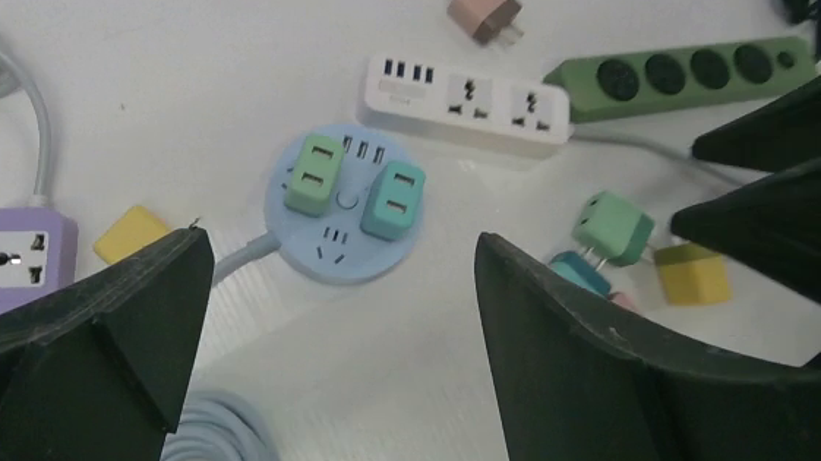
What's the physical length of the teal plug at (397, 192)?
47 mm.
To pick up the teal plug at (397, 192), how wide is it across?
29 mm.
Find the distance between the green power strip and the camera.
465 mm.
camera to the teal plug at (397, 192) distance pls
343 mm.
